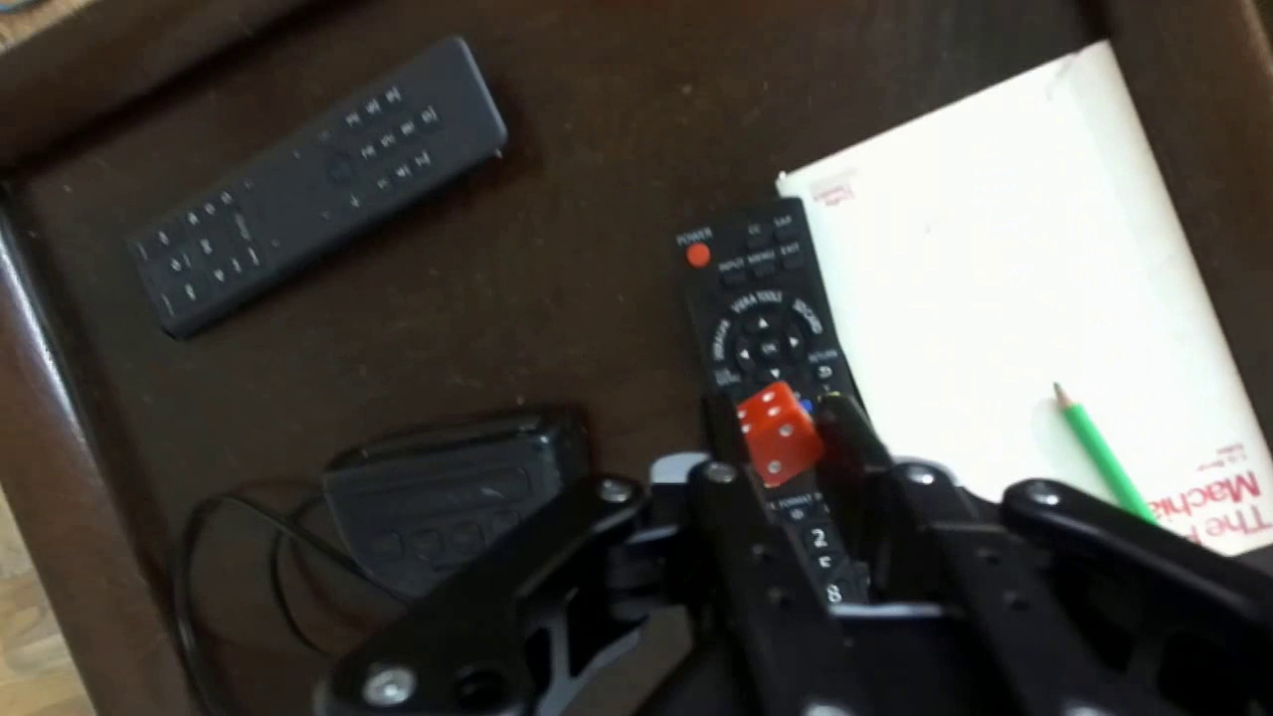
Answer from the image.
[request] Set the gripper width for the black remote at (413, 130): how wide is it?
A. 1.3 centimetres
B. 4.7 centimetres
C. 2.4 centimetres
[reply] B
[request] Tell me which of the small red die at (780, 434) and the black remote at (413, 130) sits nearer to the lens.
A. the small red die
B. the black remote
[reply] A
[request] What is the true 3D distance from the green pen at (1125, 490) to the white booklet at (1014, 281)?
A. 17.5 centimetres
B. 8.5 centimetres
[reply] B
